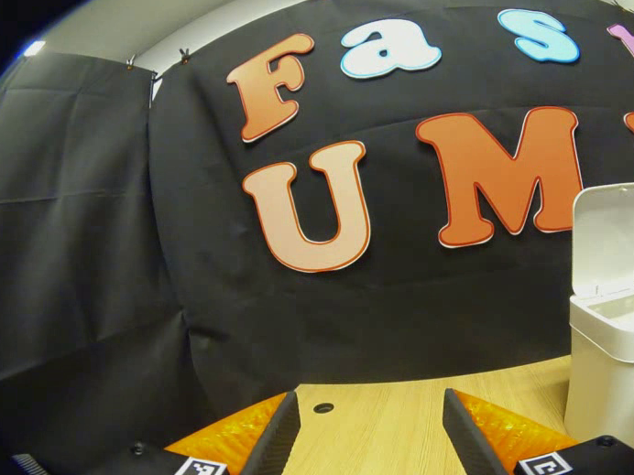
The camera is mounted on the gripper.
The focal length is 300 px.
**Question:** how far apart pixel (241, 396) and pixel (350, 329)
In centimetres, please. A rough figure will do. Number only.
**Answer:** 51

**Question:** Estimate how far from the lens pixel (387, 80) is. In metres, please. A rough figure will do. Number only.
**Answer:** 0.59

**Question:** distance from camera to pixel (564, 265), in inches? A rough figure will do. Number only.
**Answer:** 18

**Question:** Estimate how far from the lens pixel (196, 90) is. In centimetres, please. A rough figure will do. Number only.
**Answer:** 84

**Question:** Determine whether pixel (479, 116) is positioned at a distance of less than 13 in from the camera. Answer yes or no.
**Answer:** no

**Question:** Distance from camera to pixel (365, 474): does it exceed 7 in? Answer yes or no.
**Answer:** yes

